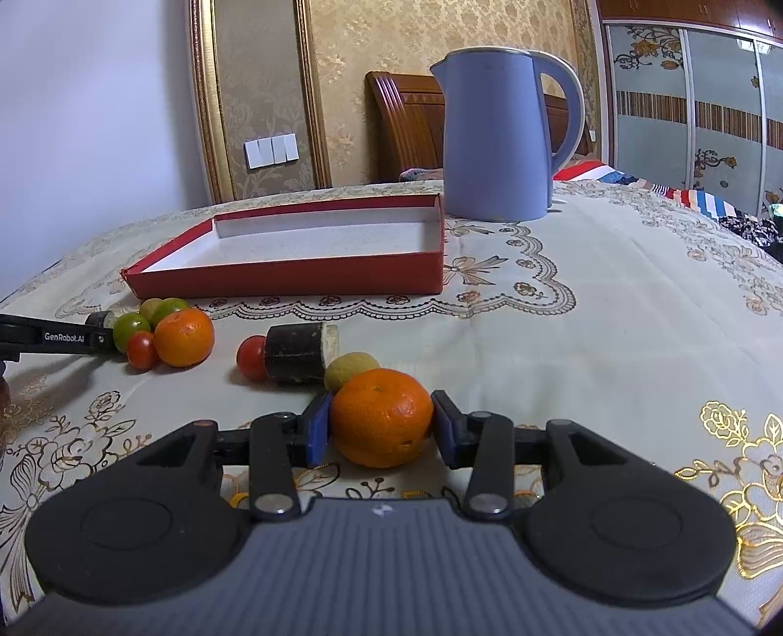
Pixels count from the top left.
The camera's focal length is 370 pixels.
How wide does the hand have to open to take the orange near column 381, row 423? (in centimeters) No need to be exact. 3
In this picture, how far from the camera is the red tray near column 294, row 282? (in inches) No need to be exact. 11
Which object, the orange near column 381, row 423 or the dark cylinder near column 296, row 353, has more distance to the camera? dark cylinder
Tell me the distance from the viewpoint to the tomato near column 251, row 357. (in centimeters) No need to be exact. 19
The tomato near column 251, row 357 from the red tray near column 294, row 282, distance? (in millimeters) 104
